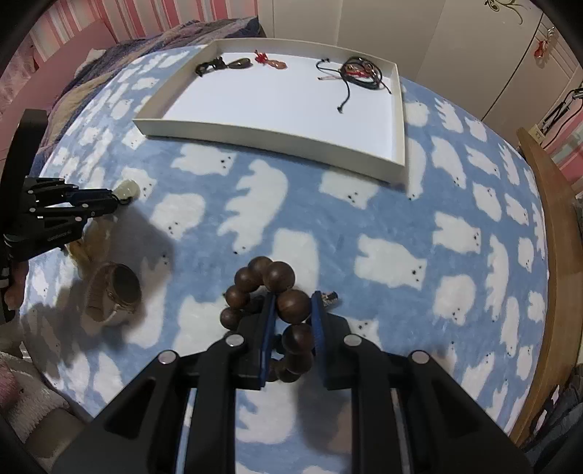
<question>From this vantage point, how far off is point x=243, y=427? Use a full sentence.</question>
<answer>Point x=243, y=427 lies at roughly 14.6 centimetres from the camera.</answer>
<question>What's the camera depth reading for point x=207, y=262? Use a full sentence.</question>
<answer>The camera is separated from point x=207, y=262 by 19.1 centimetres.</answer>
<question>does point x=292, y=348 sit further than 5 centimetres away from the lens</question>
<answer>Yes</answer>
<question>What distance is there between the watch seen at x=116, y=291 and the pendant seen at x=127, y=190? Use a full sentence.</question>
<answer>The 3D distance between the watch seen at x=116, y=291 and the pendant seen at x=127, y=190 comes to 12.5 centimetres.</answer>
